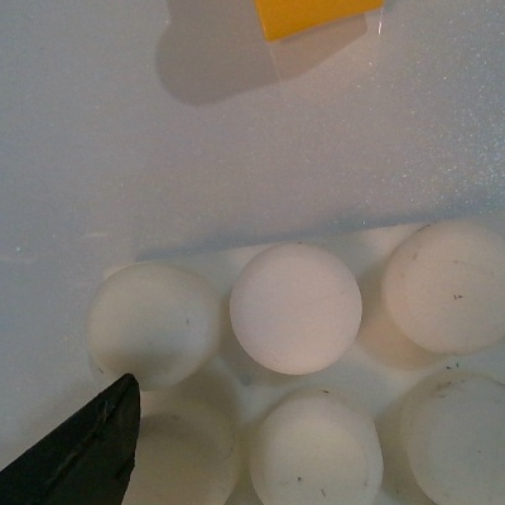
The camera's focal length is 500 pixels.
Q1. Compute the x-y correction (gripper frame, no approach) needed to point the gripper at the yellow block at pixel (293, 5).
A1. Left by 0.9 centimeters, up by 6.8 centimeters.

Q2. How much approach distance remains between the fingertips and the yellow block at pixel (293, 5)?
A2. Approx. 5.9 centimeters.

